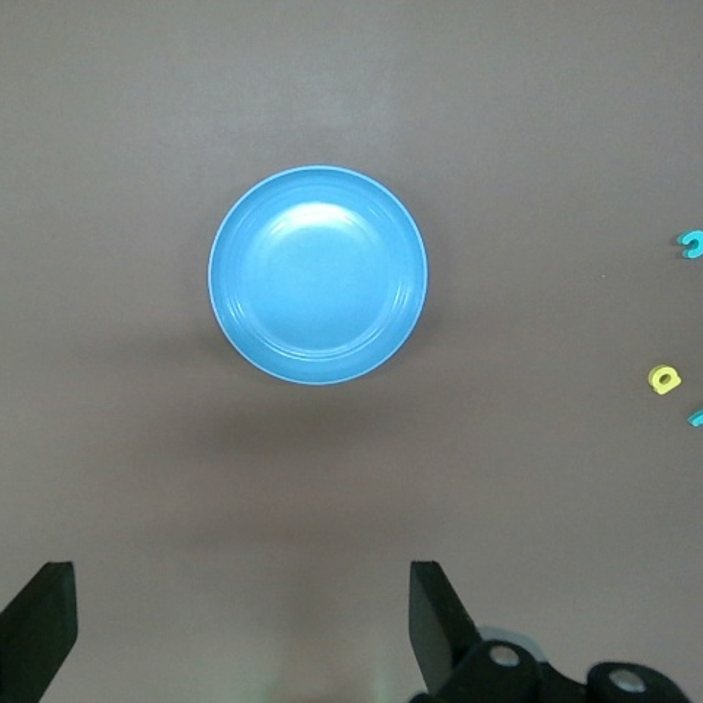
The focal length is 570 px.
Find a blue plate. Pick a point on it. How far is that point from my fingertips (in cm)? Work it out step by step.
Where the fingertips would meet: at (244, 572), depth ≈ 16.4 cm
Blue plate: at (320, 267), depth ≈ 52.6 cm
Forward = object depth - fingertip depth = 52.6 - 16.4 = 36.2 cm
Right of the fingertips ≈ 4.7 cm
Down from the fingertips ≈ -14.6 cm
Distance = sqrt(forward^2 + right^2 + down^2) = sqrt(36.2^2 + 4.7^2 + (-14.6)^2) = 39.3 cm
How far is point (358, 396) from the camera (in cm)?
56.3
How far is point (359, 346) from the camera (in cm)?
53.7
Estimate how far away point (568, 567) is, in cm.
60.9
